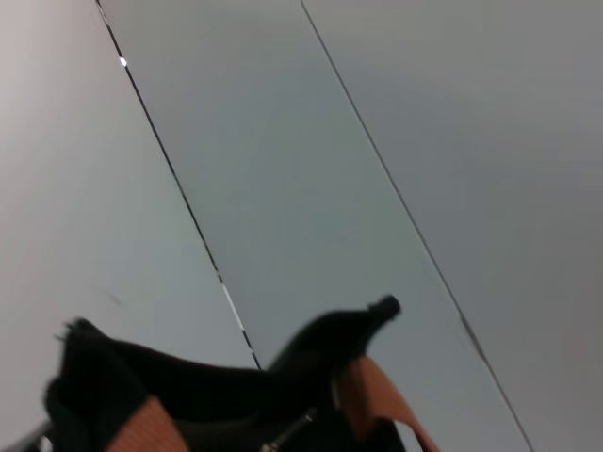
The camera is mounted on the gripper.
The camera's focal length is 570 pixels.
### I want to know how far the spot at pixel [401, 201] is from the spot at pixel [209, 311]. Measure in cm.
Roughly 41.5 cm

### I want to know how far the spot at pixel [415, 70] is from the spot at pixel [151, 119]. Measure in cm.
Roughly 56.0 cm

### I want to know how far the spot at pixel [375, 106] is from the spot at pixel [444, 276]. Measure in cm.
Roughly 20.1 cm

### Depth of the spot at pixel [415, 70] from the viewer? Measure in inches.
Roughly 23.2 in

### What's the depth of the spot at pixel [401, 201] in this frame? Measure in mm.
Roughly 639 mm

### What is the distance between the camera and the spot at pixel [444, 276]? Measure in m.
Roughly 0.617 m

